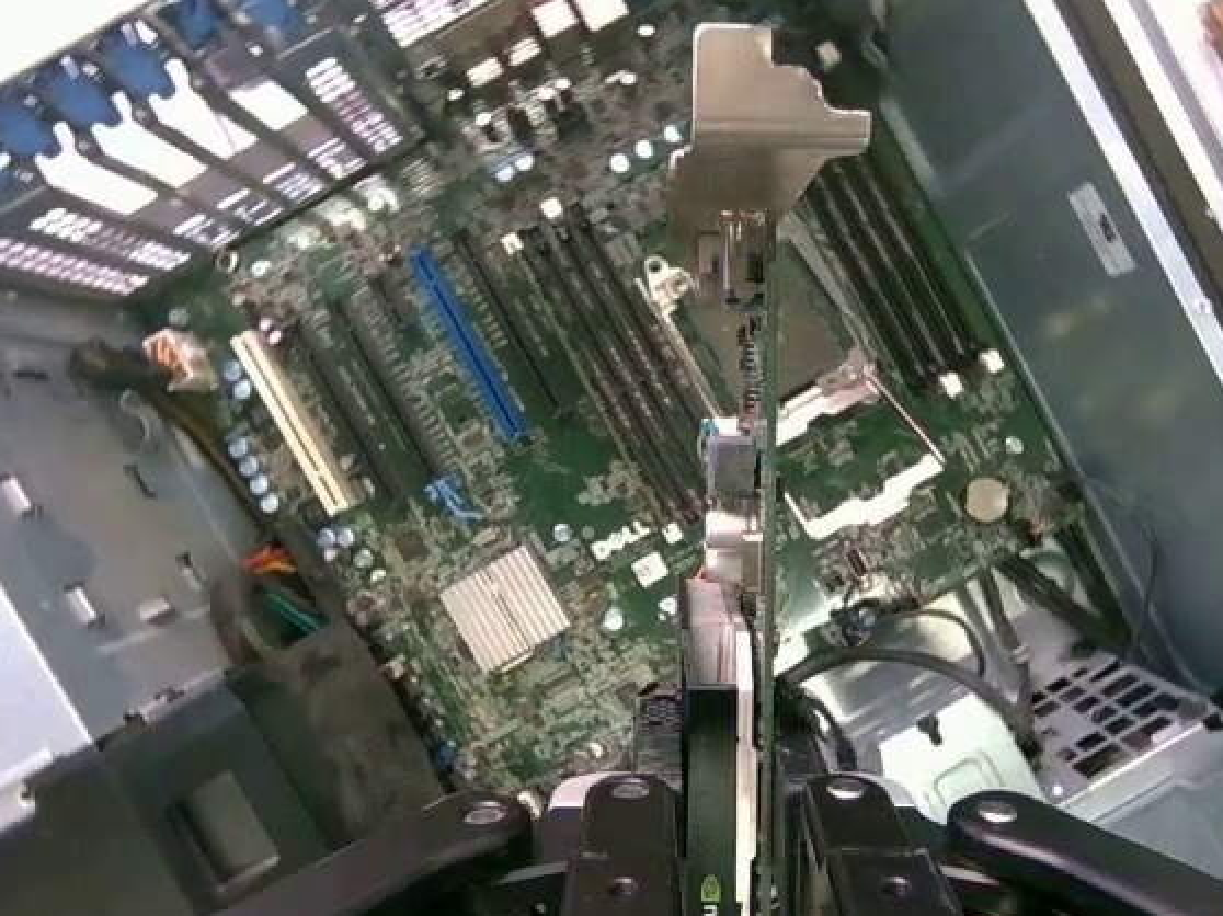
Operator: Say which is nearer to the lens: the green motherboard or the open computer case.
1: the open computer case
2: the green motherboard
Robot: 1: the open computer case
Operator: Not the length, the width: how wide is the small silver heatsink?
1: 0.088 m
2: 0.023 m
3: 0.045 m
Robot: 3: 0.045 m
